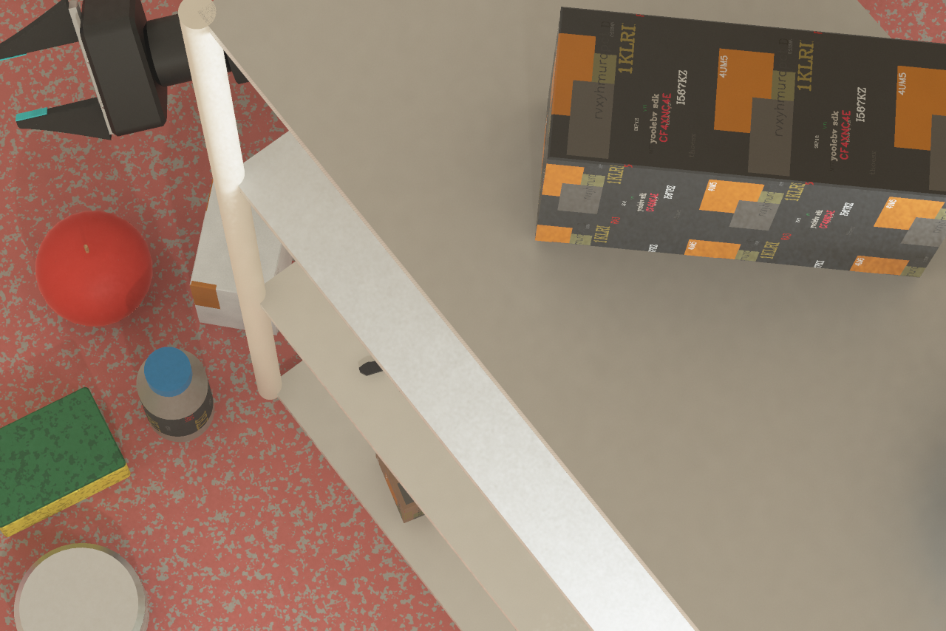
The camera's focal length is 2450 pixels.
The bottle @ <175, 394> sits 1.58 m from the camera.
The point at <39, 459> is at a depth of 1.61 m.
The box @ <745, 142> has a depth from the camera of 0.97 m.
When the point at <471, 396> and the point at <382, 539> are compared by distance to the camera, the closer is the point at <471, 396>.
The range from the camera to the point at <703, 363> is 1.04 m.
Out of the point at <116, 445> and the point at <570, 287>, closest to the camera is the point at <570, 287>.
